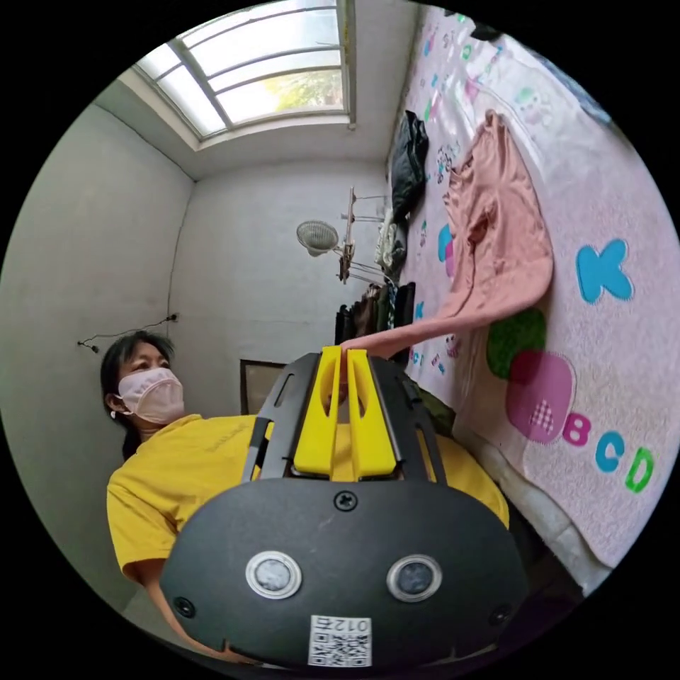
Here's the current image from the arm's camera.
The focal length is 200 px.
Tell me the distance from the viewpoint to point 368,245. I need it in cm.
183.2 centimeters
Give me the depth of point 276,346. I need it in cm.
209.7 centimeters
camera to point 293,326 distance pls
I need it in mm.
2058 millimeters
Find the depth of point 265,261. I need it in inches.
76.2 inches
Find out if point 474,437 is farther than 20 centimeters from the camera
Yes
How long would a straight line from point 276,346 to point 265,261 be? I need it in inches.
36.8 inches
